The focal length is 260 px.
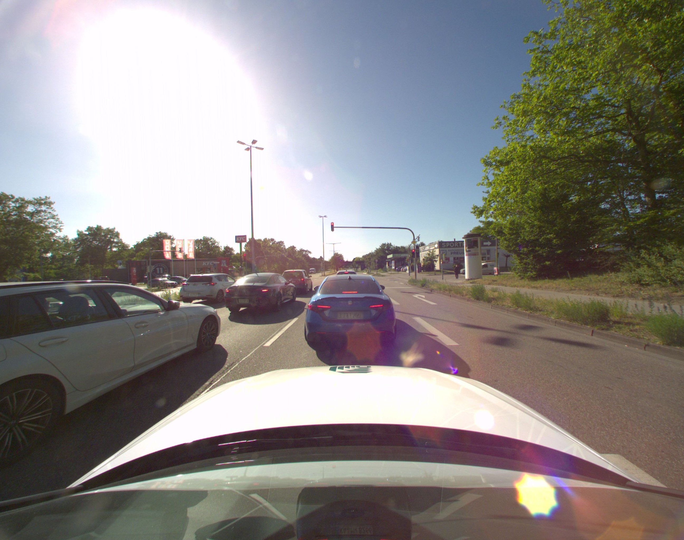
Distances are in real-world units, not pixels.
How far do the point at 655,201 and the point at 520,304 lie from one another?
949 centimetres

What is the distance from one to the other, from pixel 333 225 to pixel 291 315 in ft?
56.3

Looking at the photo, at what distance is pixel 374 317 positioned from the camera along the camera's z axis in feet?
15.4

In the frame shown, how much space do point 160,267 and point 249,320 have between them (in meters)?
74.4

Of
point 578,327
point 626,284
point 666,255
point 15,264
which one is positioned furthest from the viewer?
point 15,264

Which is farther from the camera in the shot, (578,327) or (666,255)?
(666,255)

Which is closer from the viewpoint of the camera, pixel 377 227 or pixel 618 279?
pixel 618 279

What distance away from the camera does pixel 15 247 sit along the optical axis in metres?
19.7

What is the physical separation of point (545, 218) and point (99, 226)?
109 meters

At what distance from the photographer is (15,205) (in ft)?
66.5

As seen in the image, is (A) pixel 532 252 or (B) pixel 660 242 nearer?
(B) pixel 660 242

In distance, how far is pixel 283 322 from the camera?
746 cm

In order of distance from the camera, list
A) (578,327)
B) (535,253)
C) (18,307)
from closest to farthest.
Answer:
(18,307), (578,327), (535,253)

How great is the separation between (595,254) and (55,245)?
39.7 meters

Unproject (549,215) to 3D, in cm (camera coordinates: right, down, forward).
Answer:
(1276, -332, 1609)

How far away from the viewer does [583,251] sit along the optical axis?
13620 mm

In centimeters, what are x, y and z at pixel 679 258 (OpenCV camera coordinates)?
(1103, -33, 849)

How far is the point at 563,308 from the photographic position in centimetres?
661

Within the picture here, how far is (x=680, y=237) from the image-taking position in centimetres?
890

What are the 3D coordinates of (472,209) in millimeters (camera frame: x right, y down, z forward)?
(12476, -5787, 25370)

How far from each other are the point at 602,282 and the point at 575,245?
3147mm

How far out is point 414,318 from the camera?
781 centimetres

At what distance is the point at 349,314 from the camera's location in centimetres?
471
